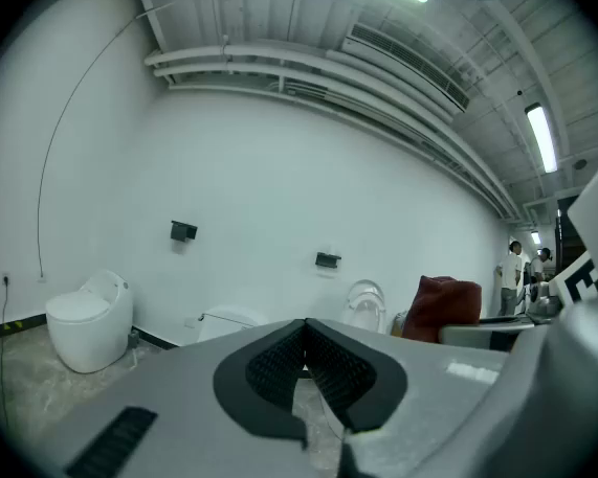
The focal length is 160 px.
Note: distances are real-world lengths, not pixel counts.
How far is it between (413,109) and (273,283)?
228.8 centimetres

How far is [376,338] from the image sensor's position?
0.246 feet

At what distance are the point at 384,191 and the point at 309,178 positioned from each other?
30.62 inches

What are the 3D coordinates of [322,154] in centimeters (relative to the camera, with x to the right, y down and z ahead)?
(20.9, -79.6, 136.5)

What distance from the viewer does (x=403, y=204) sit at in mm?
1447

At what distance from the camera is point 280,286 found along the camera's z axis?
1198 mm

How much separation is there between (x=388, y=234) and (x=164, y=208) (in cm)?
200.7

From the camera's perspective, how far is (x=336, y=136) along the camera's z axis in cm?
141.5

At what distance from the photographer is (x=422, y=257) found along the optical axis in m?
1.429

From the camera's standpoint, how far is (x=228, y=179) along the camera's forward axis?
1.220 meters

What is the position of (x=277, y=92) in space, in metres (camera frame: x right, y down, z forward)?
(-0.257, -1.566, 1.331)

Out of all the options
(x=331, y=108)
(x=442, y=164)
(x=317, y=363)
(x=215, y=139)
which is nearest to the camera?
(x=317, y=363)

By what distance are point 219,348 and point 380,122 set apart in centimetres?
225.4

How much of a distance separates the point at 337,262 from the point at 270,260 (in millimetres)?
544

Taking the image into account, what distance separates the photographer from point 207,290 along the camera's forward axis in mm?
1114

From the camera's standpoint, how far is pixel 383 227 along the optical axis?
1378 millimetres

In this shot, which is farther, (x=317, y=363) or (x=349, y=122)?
(x=349, y=122)

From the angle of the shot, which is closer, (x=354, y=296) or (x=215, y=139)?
(x=354, y=296)

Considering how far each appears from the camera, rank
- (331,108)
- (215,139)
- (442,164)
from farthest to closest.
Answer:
1. (442,164)
2. (331,108)
3. (215,139)

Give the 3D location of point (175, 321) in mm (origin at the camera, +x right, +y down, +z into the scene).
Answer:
(-1016, 672, 1037)

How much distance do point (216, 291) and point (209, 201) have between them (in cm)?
71.2

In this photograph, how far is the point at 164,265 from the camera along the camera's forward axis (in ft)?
3.531

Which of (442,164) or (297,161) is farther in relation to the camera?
(442,164)
